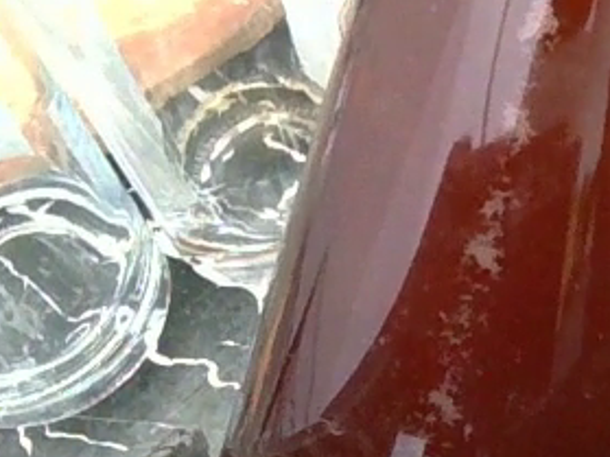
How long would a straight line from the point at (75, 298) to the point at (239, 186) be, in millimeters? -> 79
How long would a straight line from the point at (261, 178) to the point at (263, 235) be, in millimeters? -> 26
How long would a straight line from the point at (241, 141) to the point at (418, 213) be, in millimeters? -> 286
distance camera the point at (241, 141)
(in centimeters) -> 37.3
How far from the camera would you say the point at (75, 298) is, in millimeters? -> 317
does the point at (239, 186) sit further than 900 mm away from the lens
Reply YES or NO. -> NO
